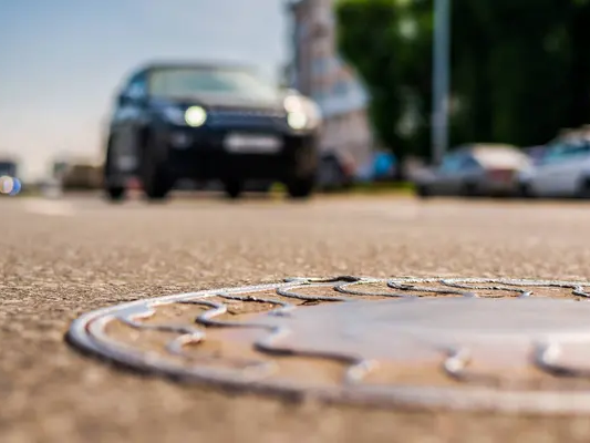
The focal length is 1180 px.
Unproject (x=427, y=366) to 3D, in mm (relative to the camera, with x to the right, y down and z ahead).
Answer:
(262, 285, 2327)

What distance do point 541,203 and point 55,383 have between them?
15.6m

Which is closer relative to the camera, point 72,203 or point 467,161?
point 72,203

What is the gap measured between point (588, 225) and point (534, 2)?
29157mm

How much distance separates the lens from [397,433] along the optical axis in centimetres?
181

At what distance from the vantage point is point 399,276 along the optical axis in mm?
4667

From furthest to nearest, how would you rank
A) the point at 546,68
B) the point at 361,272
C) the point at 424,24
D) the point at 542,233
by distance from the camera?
the point at 424,24 → the point at 546,68 → the point at 542,233 → the point at 361,272

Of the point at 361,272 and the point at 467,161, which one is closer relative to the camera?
the point at 361,272

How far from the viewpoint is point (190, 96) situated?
41.8 ft

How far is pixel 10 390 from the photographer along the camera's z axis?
2211mm

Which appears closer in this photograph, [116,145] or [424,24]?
[116,145]

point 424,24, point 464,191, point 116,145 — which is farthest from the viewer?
point 424,24

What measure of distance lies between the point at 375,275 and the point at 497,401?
8.99ft

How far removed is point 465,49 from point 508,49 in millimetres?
3850

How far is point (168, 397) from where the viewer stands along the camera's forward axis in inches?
82.3

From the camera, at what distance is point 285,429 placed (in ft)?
6.07

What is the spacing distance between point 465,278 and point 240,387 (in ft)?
7.54

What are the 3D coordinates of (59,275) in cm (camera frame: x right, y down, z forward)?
(-93, 21, 468)

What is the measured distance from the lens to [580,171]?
19969 mm

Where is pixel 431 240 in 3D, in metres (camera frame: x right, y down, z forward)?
(0.82, 0.12, 7.08)

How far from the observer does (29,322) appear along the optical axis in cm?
310

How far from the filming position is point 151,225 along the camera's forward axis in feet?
29.0

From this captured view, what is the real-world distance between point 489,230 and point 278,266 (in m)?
3.42
